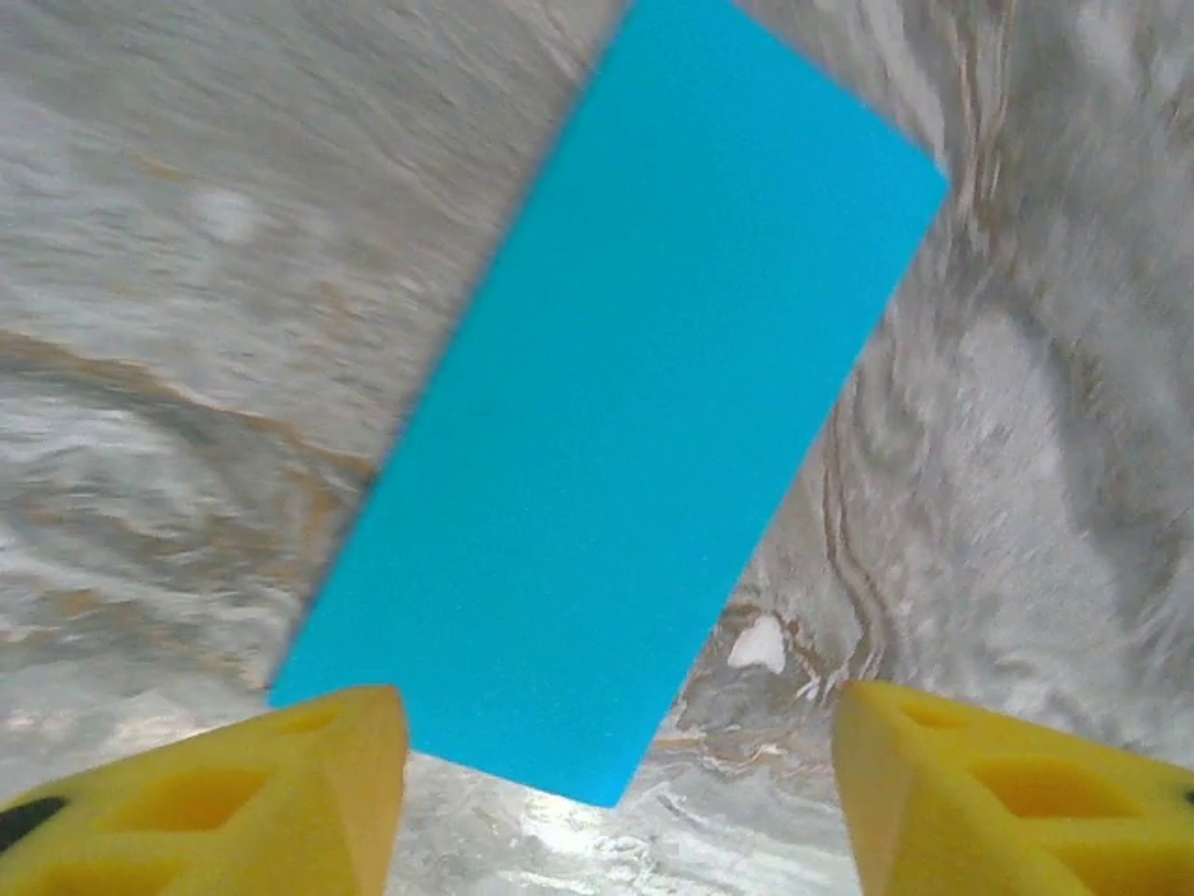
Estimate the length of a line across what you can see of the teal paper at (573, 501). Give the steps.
Actual span: about 20.1 cm
Edge pixels: (438, 755), (807, 64)
Span in the image = sqrt((807 - 438)^2 + (755 - 64)^2) = 783 px
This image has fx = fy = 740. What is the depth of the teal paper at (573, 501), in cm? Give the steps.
Depth = focal length * actual span / span in the image = 740 * 20.1 / 783 = 19.0 cm
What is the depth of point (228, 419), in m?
0.153
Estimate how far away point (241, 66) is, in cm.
14.2
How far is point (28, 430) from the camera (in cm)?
14.0
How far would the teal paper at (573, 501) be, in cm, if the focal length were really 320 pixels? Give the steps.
Depth = focal length * actual span / span in the image = 320 * 20.1 / 783 = 8.2 cm
